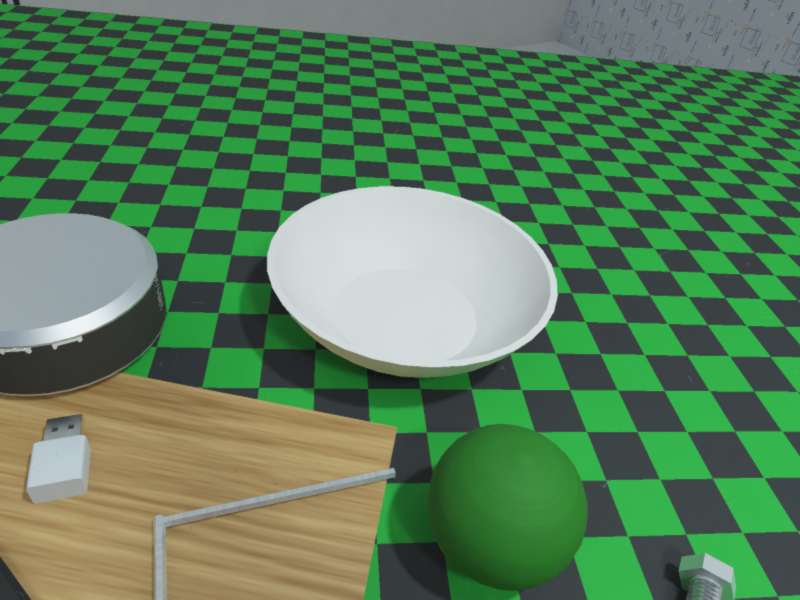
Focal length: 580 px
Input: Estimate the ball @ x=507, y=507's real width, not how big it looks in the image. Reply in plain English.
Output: Somewhere near 4.8 centimeters.
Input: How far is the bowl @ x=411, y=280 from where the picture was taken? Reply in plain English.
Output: Its depth is about 30.7 centimeters.
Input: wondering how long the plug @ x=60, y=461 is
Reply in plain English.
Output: 3.0 centimeters or so.
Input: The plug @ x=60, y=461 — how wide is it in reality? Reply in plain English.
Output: 1.9 centimeters or so.
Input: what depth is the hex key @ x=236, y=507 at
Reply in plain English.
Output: Somewhere near 20.1 centimeters.
